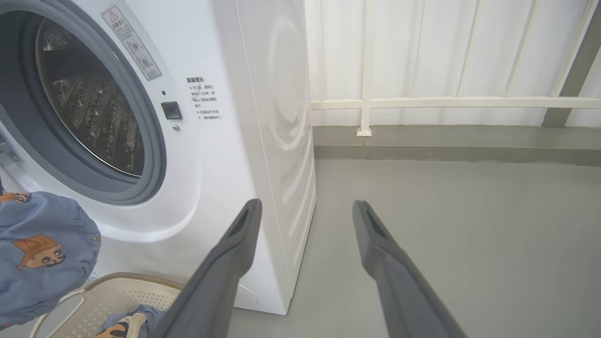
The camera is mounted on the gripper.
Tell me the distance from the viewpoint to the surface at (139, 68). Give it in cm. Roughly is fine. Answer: 27 cm
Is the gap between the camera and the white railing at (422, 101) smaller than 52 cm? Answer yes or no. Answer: no
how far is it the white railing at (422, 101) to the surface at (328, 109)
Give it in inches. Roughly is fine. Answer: 17 in
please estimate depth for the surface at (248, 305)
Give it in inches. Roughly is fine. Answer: 20 in
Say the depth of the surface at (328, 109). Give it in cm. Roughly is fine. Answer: 116 cm
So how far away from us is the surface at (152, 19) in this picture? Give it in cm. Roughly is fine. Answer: 22 cm
